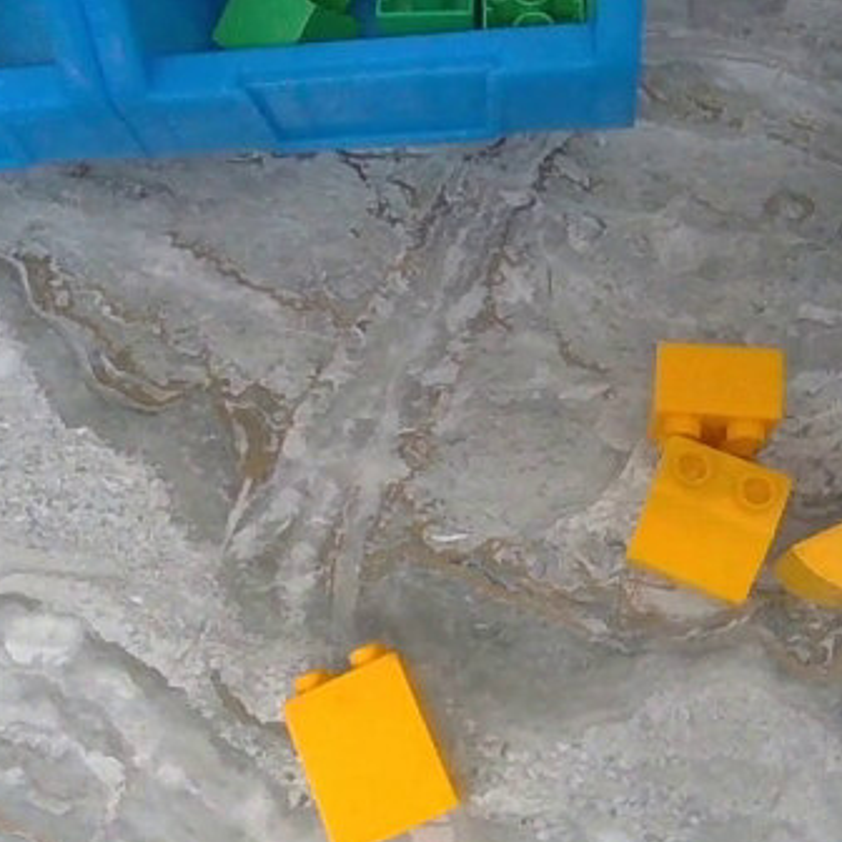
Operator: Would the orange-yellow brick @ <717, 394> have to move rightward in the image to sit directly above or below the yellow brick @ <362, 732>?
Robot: no
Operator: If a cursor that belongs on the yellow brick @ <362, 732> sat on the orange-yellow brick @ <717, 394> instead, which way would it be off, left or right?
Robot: right
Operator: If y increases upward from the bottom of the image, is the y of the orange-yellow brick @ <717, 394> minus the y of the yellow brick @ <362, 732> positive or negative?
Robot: positive
